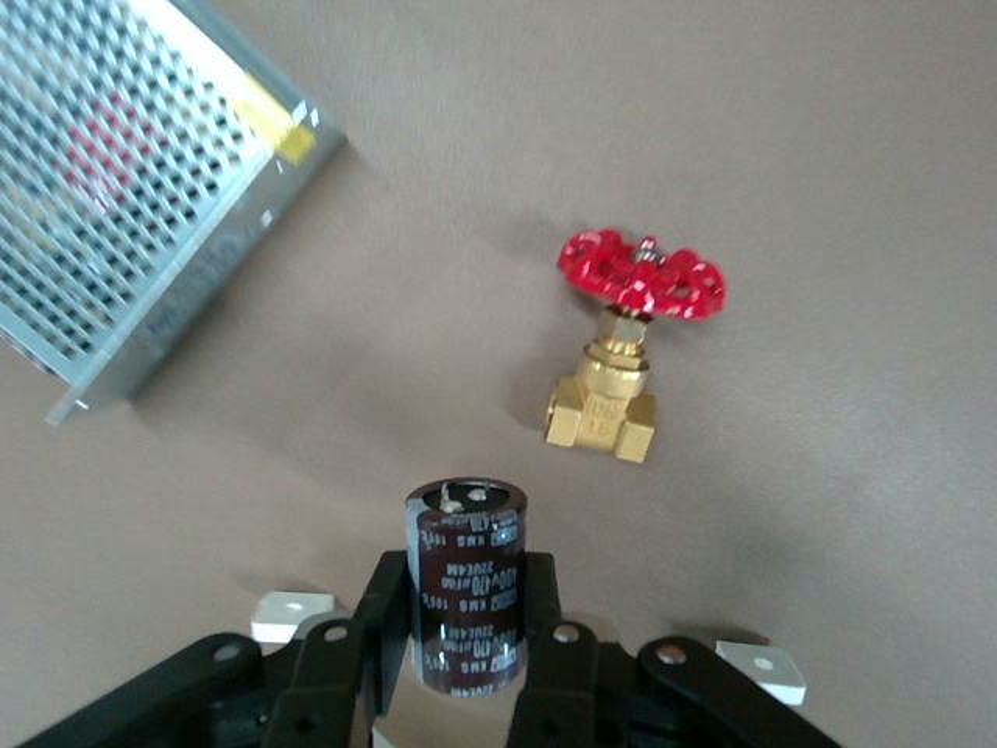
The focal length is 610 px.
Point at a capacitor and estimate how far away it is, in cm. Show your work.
Pixel: (468, 583)
Opposite edges: (466, 477), (466, 695)
Span in pixels = 695 − 477 = 218 px
Physical span ≈ 5.2 cm
Depth = focal length × physical span / span in pixels = 610 × 5.2 / 218 = 14.6 cm
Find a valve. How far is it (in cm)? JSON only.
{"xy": [603, 413], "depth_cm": 20.0}
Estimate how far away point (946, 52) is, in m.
0.20
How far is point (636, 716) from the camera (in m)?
0.11
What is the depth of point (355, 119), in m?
0.21
